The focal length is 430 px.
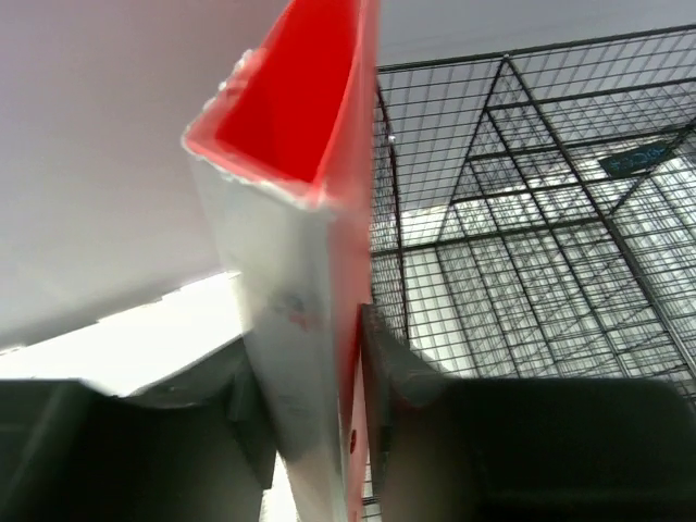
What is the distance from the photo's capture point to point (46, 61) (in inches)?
9.38

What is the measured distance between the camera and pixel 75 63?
245 mm

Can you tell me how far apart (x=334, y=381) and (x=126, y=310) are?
0.432m

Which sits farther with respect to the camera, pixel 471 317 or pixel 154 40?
pixel 471 317

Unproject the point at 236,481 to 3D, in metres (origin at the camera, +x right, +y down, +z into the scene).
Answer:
(-0.019, 0.040, 0.078)

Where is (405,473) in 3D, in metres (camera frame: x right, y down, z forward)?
(0.009, 0.030, 0.060)

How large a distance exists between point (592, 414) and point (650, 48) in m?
0.490

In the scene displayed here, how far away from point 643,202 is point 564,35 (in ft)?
0.847

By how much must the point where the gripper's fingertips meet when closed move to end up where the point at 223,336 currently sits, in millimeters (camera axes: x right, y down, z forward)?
(-116, 58, 297)

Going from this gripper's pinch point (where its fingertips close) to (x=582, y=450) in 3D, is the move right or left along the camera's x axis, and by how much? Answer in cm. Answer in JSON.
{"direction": "right", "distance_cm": 2.3}

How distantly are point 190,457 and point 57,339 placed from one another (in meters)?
0.483

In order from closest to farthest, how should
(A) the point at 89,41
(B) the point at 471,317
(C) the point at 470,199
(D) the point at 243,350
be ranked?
(D) the point at 243,350, (A) the point at 89,41, (B) the point at 471,317, (C) the point at 470,199

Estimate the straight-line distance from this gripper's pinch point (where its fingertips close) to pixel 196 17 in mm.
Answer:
205

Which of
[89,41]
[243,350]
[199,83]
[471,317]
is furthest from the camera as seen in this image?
[471,317]

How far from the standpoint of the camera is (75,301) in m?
0.426

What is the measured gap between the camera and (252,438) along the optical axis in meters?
0.090

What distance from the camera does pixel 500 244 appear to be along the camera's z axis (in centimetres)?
49.7

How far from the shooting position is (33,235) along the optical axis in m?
0.339

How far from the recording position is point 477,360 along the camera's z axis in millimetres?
431

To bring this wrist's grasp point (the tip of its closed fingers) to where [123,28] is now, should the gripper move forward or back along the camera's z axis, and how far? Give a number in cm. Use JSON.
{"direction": "forward", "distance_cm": 8.9}

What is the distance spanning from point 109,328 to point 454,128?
41.3 centimetres

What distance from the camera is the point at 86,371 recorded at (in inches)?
16.90

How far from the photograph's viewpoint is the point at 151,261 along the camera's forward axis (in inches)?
16.58

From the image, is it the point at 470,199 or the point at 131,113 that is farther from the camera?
the point at 470,199

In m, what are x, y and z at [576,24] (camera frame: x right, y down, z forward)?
(0.205, -0.208, 0.365)

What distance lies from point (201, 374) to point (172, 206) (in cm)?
31.6

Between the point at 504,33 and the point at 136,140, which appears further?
the point at 504,33
